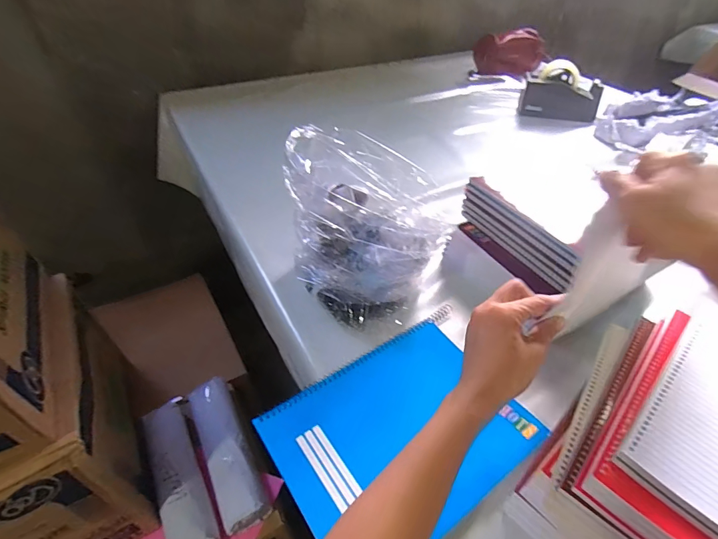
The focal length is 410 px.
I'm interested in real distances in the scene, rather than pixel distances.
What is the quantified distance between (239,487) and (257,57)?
1.172 meters

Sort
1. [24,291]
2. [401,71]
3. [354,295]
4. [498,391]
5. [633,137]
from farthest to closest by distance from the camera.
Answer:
[401,71] > [633,137] > [24,291] > [354,295] > [498,391]

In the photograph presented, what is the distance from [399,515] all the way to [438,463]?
45 millimetres

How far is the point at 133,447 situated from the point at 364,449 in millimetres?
530

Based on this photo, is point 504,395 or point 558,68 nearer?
point 504,395

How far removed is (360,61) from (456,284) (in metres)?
1.092

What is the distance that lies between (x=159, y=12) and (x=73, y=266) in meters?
0.798

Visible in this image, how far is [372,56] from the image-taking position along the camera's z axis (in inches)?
55.29

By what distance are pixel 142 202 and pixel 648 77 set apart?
240.7cm

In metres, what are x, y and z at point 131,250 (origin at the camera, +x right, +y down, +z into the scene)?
(-0.785, -0.064, 1.507)

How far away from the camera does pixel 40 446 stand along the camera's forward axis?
54.8cm

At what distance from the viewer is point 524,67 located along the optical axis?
120.7 centimetres

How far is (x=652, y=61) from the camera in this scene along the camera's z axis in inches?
76.34

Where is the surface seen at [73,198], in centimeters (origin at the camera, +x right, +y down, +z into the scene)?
(-86.0, -21.5, 133.4)

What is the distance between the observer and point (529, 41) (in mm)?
1180

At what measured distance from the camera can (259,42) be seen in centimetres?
125.7

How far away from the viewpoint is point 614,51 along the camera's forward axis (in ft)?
5.966

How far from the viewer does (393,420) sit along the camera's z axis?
0.443 meters

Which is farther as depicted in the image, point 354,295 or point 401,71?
point 401,71

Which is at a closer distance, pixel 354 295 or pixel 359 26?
pixel 354 295

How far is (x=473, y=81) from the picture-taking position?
1.175m

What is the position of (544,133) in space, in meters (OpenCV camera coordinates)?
(0.480, -0.346, 1.000)

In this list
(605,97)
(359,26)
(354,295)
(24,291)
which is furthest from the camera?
(359,26)
